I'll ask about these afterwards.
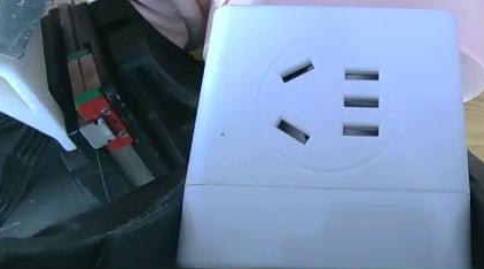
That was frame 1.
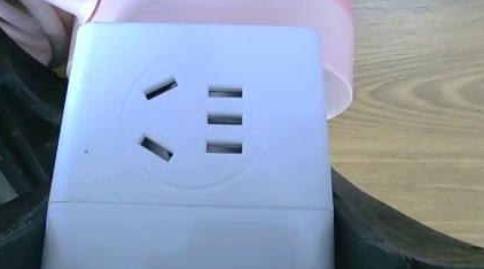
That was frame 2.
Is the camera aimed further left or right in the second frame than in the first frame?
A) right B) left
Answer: A)
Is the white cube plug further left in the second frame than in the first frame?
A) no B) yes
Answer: B)
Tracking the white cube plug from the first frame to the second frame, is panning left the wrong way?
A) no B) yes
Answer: A)
